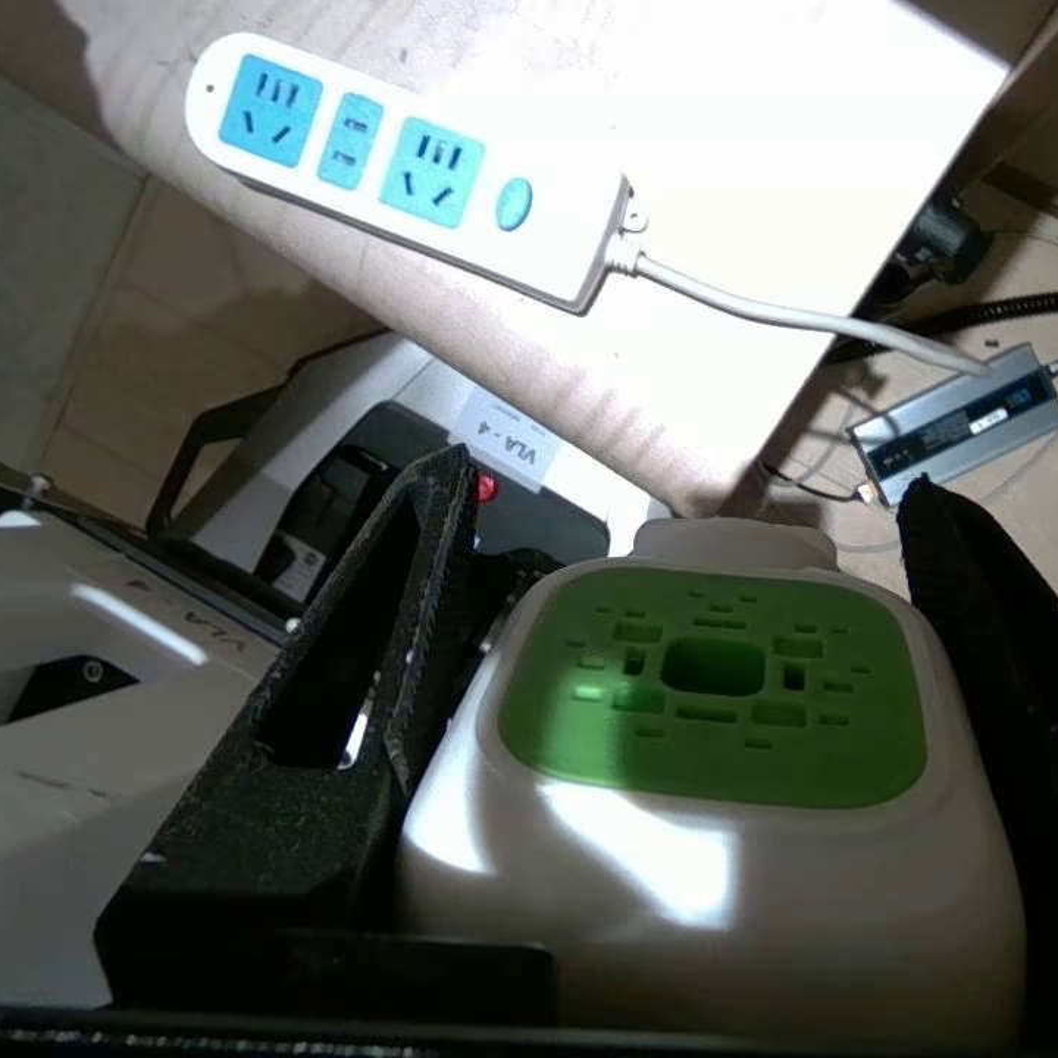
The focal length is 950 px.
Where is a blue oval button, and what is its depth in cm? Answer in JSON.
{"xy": [516, 196], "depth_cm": 36.5}
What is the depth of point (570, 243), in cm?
36.9
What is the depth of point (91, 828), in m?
0.255
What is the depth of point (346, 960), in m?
0.061
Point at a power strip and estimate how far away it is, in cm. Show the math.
Pixel: (340, 141)
Endpoints: (190, 86), (606, 246)
Apparent span = √((606 − 190)² + (246 − 86)²) = 446 px
True span ≈ 18.0 cm
Distance = focal length × true span / apparent span = 950 × 18.0 / 446 = 38.3 cm
